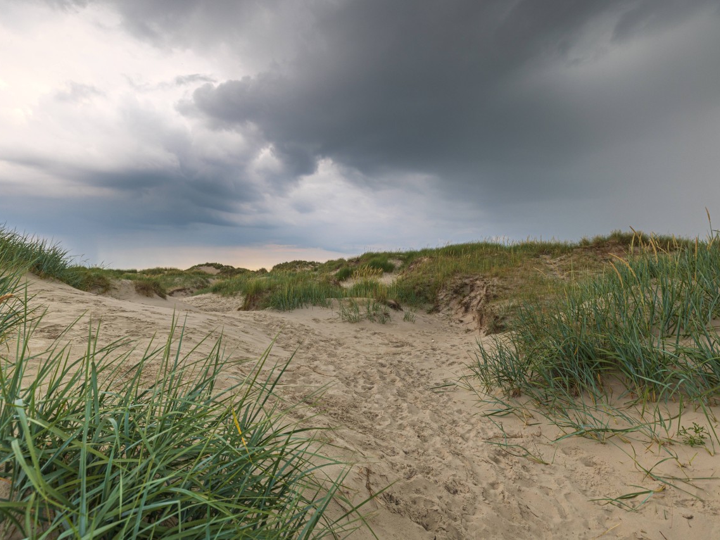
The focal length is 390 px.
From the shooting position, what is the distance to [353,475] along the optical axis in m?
2.40

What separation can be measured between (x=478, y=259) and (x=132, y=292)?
10.3 meters

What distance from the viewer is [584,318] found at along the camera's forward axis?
4.21 meters

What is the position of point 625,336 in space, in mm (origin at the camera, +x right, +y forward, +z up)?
(2610, 3734, -656)

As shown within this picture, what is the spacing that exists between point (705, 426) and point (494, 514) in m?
1.90

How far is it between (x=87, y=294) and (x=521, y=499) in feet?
21.6

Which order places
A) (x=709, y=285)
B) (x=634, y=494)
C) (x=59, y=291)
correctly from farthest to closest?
(x=59, y=291), (x=709, y=285), (x=634, y=494)

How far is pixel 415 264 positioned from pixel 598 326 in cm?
1057

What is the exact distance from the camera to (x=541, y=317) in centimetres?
471

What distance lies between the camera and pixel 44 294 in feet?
16.8

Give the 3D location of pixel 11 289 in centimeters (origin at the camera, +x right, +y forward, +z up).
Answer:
(-273, 307, -16)

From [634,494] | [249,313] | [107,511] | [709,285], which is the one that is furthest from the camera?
[249,313]

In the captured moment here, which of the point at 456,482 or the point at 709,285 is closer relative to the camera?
the point at 456,482

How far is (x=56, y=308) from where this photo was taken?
13.8 feet

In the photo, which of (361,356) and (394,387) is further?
(361,356)

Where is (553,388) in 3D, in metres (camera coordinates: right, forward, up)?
(1.98, 3.91, -1.22)

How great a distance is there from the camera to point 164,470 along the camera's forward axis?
1365 mm

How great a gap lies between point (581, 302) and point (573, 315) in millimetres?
197

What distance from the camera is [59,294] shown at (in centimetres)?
532

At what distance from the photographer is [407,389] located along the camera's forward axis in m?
4.91

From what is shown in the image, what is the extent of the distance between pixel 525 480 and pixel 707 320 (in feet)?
8.19

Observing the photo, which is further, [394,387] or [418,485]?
[394,387]

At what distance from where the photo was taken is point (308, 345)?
656cm
